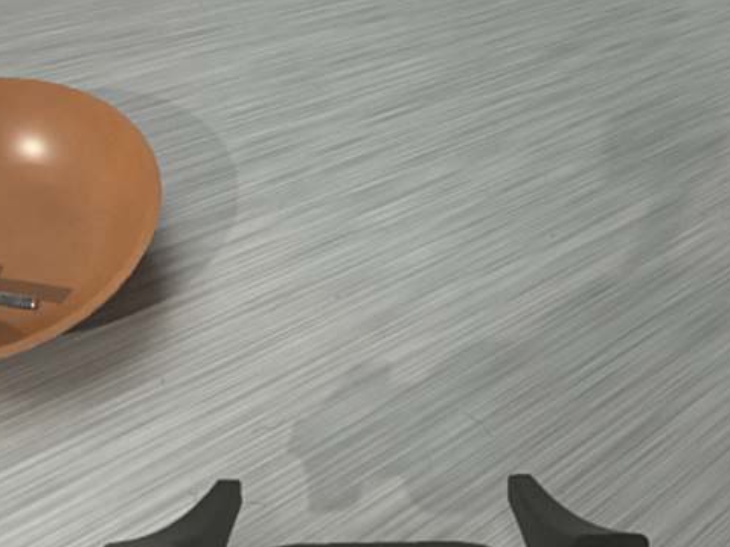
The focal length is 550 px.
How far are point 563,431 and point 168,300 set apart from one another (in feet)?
0.511

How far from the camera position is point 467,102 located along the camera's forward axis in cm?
28.4

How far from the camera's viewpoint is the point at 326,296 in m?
0.218

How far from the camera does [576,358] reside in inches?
8.58

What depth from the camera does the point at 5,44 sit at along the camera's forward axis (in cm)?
26.2

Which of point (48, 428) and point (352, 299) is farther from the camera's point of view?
point (352, 299)

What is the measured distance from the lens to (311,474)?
18.3 cm

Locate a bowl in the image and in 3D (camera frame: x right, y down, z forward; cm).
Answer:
[58,206], at (-12.0, -2.6, 21.8)

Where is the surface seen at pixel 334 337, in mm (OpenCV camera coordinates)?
(-12, 24, 209)

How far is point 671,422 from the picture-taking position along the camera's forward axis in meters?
0.209

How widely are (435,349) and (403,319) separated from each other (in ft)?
0.057

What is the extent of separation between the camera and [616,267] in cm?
24.3

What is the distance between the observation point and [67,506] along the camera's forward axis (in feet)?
0.557

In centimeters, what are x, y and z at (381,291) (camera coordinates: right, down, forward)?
(0.7, 0.7, 22.2)

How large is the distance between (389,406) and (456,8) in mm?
243

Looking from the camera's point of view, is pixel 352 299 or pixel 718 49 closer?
pixel 352 299

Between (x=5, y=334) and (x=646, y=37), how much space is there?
0.368m

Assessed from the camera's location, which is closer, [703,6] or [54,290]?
[54,290]
